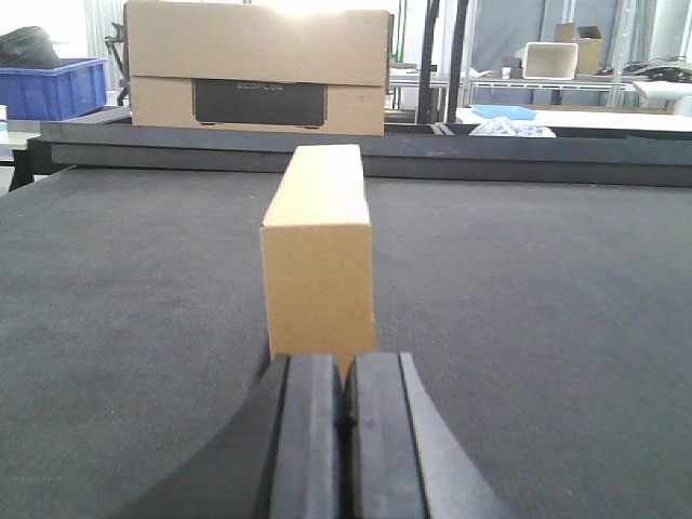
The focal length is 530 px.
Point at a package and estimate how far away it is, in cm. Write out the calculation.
Location: (316, 233)
Endpoints: (262, 264), (370, 261)
Span in pixels = sqrt((370 - 262)**2 + (264 - 261)**2) = 108 px
Actual span ~ 4.8 cm
Distance from the camera = focal length * actual span / span in pixels = 530 * 4.8 / 108 = 23.6 cm
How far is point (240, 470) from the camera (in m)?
0.080
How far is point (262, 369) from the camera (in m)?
0.396
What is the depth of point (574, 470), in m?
0.310
